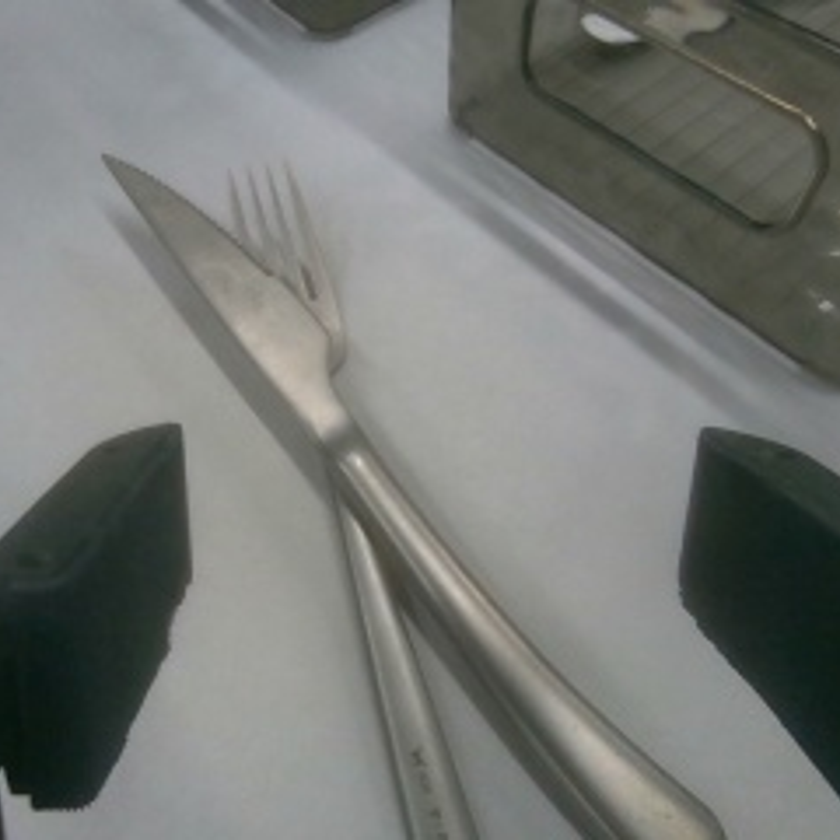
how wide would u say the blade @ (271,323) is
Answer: around 1.6 centimeters
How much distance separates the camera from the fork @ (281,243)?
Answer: around 22.9 centimeters
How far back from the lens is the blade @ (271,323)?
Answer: around 19.6 centimeters
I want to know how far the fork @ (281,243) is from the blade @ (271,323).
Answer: around 4.4 centimeters
